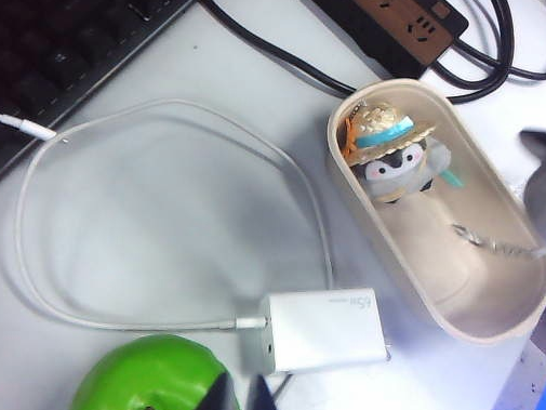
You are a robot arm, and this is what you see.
### Along the horizontal axis, is the end effector right of the wood-look power strip?
A) Yes
B) No
B)

### Which way, closer to the camera or farther from it, must the green apple be carried to arrive at the wood-look power strip?
A) closer
B) farther
B)

### Imagine someone sliding the green apple over to the wood-look power strip. Right or left, in the image?
A) left
B) right
B)

### Considering only down and up in the image, which one backs the gripper off from the green apple?
A) up
B) down
A)

### To get to the wood-look power strip, what vertical direction in the photo does the green apple need to move in?
A) up
B) down
A)

